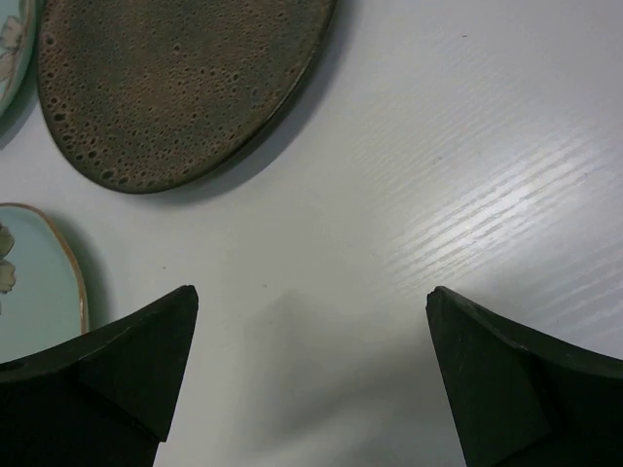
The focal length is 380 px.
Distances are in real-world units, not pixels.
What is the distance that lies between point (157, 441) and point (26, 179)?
0.929ft

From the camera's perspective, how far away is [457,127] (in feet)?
0.576

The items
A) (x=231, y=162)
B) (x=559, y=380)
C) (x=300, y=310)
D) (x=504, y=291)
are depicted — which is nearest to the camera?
(x=559, y=380)

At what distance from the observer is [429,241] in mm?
176

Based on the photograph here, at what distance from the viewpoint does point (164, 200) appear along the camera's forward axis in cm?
24.0

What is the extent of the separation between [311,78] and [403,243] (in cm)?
10.3

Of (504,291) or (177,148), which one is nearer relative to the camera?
(504,291)

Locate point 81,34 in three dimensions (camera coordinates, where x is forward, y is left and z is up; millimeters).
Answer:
(275, 172, 148)

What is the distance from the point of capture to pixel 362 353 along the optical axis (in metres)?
0.183

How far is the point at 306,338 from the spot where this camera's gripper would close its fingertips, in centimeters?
5.5

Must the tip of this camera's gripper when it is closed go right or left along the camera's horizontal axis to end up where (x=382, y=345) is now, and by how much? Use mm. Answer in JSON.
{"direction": "right", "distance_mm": 33}

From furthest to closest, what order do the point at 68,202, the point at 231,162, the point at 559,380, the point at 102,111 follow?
the point at 68,202, the point at 102,111, the point at 231,162, the point at 559,380

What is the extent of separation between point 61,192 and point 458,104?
0.908ft

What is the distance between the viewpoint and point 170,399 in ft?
0.398

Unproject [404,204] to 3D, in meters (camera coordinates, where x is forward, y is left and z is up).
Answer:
(0.182, -0.041, 0.016)

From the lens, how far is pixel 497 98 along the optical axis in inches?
6.68

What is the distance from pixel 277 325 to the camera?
202 mm

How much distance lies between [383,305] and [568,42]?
0.139m

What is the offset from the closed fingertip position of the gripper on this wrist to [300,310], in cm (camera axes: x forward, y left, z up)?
(4.9, 0.7, -1.6)

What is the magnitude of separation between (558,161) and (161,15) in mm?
254

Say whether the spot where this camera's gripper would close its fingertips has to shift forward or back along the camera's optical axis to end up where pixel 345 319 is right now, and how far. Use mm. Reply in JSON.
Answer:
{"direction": "forward", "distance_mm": 39}

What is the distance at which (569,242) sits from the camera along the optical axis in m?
0.154

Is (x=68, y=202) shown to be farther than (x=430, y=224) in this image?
Yes

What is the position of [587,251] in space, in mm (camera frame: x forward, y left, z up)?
(151, -107, -5)

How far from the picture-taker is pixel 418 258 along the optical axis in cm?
17.7
